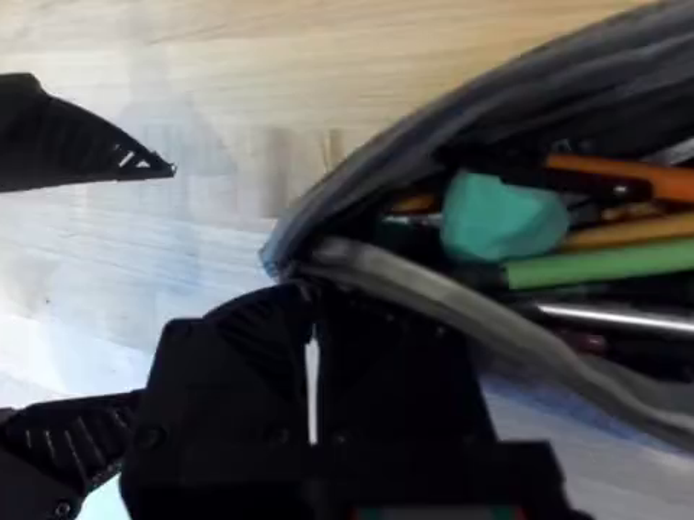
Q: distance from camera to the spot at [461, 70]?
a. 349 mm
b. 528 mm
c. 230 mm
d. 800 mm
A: c
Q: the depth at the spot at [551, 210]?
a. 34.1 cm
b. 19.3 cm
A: b
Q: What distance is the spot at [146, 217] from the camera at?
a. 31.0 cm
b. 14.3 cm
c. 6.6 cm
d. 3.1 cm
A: a
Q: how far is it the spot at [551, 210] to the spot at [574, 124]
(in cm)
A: 3.2 cm
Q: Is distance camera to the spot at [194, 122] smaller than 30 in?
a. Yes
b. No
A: a
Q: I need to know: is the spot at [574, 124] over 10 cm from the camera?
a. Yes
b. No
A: a
